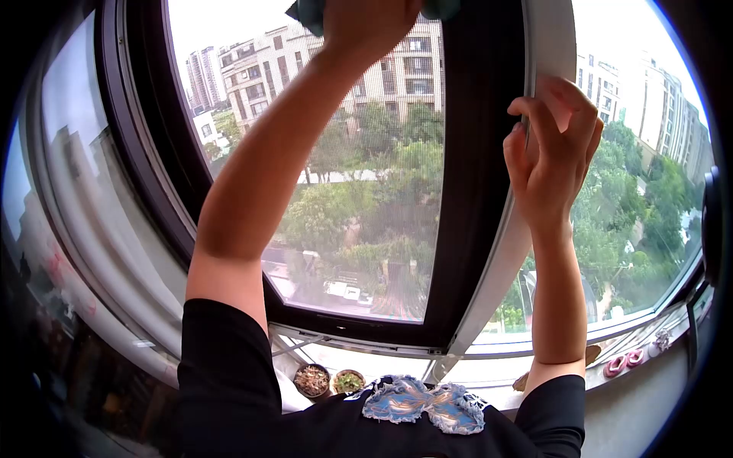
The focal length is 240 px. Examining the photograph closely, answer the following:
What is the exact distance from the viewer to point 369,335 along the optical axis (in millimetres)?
616

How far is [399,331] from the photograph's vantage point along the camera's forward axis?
58.1 centimetres

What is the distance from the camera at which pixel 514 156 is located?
172 mm

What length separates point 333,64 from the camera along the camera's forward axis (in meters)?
0.18

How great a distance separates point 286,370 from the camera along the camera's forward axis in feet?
2.65

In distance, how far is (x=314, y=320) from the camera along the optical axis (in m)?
0.70

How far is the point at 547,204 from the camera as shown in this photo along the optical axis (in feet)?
0.53

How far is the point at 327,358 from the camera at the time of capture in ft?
3.62
